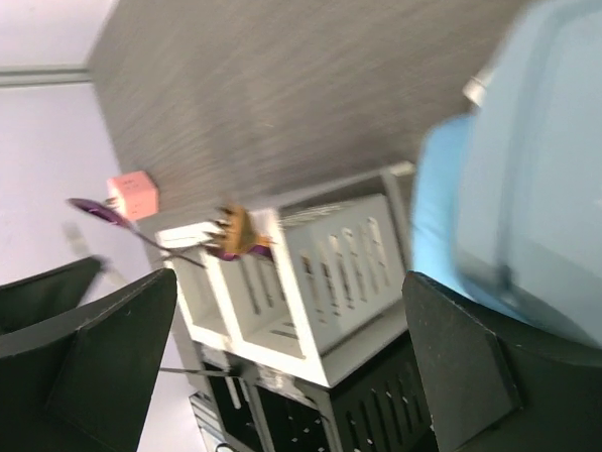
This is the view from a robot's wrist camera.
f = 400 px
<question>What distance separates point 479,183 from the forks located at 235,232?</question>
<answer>About 11.5 centimeters, straight-line.</answer>
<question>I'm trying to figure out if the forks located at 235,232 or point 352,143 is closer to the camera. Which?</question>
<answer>The forks located at 235,232 is nearer the lens.</answer>
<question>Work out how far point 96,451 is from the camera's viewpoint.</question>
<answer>9.0 centimeters or so.</answer>
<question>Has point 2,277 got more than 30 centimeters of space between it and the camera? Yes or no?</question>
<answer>Yes</answer>
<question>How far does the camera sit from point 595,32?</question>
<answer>10.5 centimeters.</answer>
